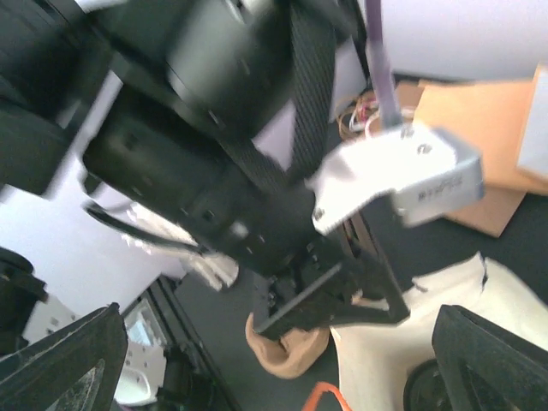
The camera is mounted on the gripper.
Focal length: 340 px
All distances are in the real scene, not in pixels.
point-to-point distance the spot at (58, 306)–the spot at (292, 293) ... 27.9 cm
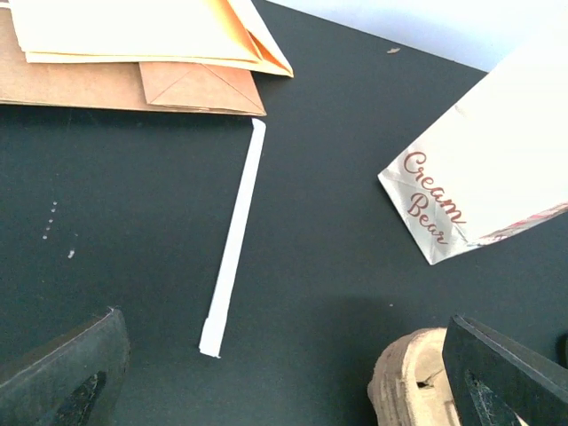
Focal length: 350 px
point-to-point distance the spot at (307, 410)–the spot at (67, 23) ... 35.7 cm
